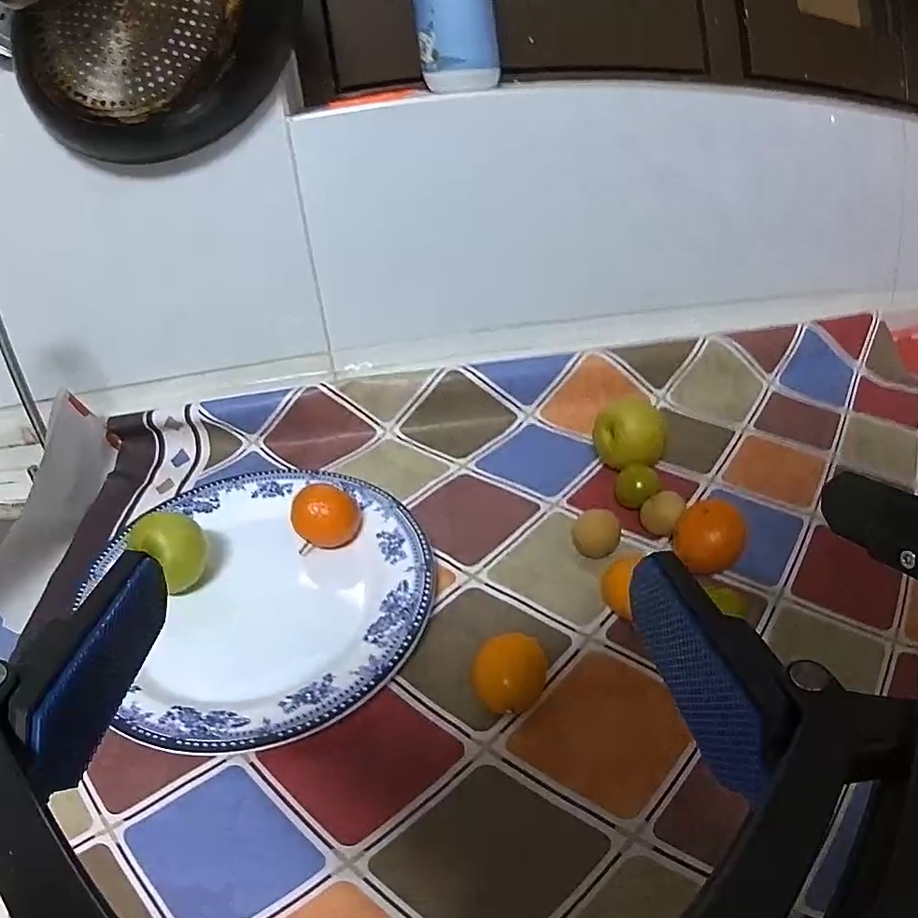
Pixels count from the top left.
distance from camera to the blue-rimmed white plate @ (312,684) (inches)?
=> 10 inches, roughly.
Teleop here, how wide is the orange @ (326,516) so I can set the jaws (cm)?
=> Just about 4 centimeters.
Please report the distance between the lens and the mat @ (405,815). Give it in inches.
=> It's 7 inches away.
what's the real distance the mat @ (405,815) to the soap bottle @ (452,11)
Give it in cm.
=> Just about 47 centimeters.
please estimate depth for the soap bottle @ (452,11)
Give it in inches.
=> Around 14 inches.
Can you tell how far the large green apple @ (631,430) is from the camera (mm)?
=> Approximately 341 millimeters.
